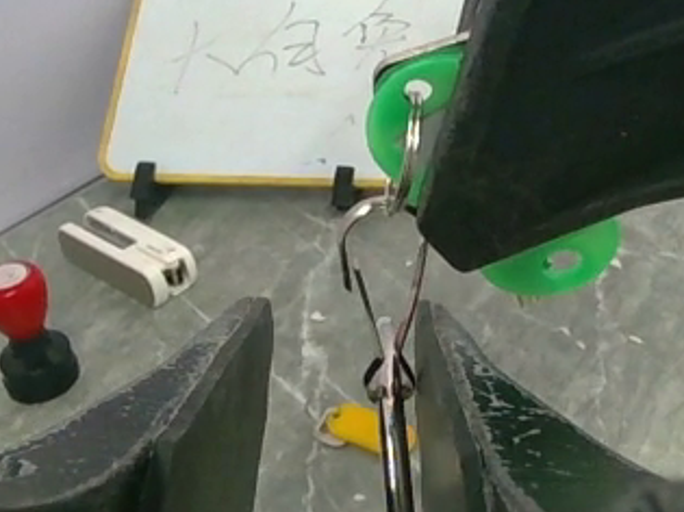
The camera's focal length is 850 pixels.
[INFO] the spot at (674,461) vs the spot at (630,107) closest: spot at (630,107)
[INFO] camera-to-spot at (383,298) distance (cm): 53.6
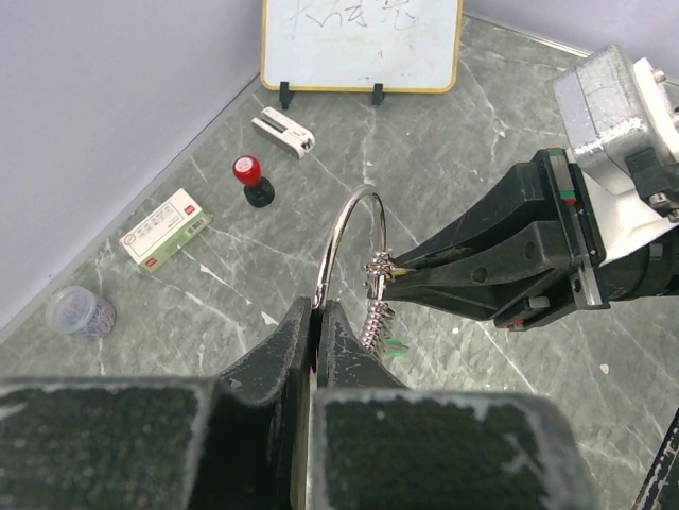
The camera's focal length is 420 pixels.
[INFO] the spot at (524,311) vs the spot at (57,82) closest: spot at (524,311)
[INFO] camera-to-spot at (482,185) distance (cm): 56.0
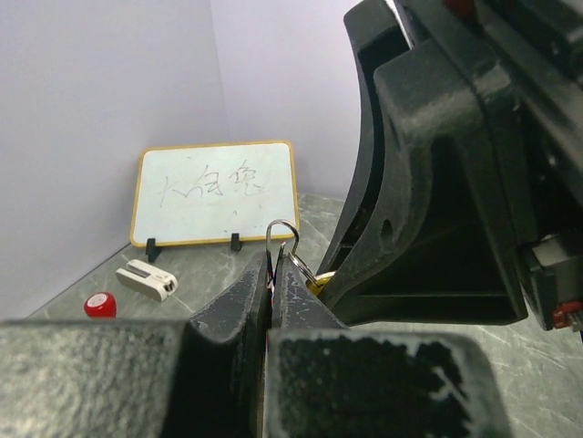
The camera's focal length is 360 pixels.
[INFO] the spot at (318,46) vs the spot at (201,273) closest: spot at (201,273)
[INFO] camera-to-spot at (387,38) distance (cm): 7.6
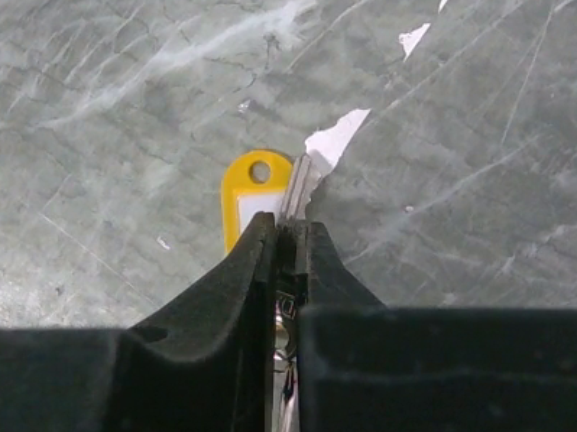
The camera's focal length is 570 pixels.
[INFO] camera-to-spot at (78,249) distance (cm): 16.5
